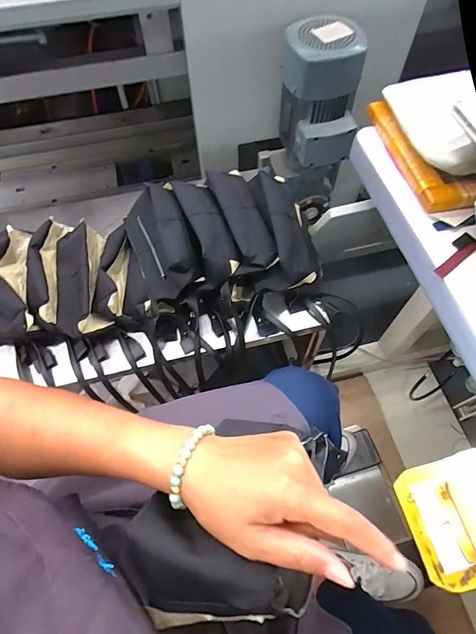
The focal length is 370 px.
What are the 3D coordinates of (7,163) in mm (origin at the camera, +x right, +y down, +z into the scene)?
(-812, -540, 1291)

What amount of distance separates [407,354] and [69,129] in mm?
1405

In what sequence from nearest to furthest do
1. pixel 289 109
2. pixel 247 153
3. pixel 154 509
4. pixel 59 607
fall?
1. pixel 59 607
2. pixel 154 509
3. pixel 289 109
4. pixel 247 153

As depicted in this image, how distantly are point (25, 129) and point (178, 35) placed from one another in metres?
0.702

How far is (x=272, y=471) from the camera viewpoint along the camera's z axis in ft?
0.755

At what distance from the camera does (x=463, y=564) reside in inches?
8.91

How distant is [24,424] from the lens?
0.979ft

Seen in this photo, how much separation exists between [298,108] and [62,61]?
1.564 ft

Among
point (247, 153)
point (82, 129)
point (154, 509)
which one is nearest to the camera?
point (154, 509)

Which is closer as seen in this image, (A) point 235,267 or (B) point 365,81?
(A) point 235,267

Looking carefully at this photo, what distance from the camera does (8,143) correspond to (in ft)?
4.248

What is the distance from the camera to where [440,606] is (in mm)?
808

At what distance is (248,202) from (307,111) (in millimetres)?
249

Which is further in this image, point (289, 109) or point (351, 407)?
point (351, 407)

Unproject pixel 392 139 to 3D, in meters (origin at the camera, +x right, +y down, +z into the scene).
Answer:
(0.244, -0.281, 0.578)

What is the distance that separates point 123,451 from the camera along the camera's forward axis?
0.895 ft

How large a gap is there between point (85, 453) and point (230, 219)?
1.586ft

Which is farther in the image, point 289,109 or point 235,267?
point 289,109

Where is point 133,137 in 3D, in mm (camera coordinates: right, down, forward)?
(-385, -667, 1357)

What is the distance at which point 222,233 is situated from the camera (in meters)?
0.666

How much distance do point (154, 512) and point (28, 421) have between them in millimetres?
127

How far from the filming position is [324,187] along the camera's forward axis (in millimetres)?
1004

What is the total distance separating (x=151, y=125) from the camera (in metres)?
1.354
